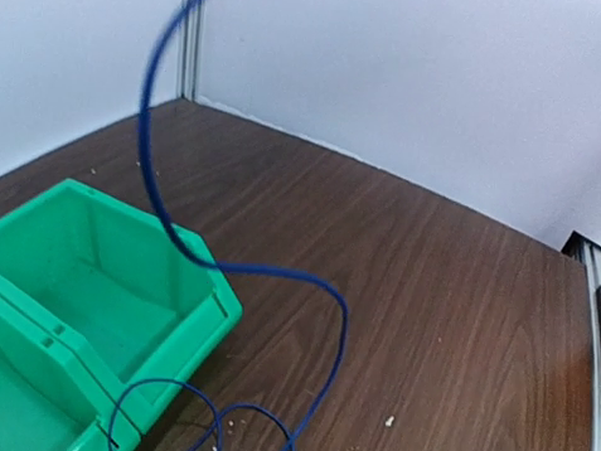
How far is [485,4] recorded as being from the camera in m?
0.466

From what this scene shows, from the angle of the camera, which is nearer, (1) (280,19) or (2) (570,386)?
(2) (570,386)

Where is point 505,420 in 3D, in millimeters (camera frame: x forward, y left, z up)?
(286, -166, -152)

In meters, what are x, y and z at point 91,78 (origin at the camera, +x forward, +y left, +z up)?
(0.557, 0.309, 0.224)

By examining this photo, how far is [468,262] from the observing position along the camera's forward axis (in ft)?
1.471

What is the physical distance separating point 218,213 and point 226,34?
395 mm

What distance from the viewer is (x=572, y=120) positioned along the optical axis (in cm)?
47.3

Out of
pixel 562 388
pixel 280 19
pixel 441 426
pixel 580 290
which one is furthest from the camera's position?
pixel 280 19

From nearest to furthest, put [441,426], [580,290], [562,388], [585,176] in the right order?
[441,426]
[562,388]
[580,290]
[585,176]

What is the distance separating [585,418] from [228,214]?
407 millimetres

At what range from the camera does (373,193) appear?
53.3 centimetres

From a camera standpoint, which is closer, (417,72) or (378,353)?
(378,353)

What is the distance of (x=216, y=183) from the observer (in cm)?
49.3

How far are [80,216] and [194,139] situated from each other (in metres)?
0.286

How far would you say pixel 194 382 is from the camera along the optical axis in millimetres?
278

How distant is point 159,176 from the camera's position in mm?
487

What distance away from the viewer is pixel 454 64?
52.3 centimetres

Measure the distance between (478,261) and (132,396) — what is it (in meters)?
0.388

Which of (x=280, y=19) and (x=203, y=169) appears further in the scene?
(x=280, y=19)

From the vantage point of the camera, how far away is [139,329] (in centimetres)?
30.3

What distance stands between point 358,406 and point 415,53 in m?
0.466

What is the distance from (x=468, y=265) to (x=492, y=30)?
308mm

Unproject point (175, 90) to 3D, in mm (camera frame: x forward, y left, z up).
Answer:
(736, 228, 253)
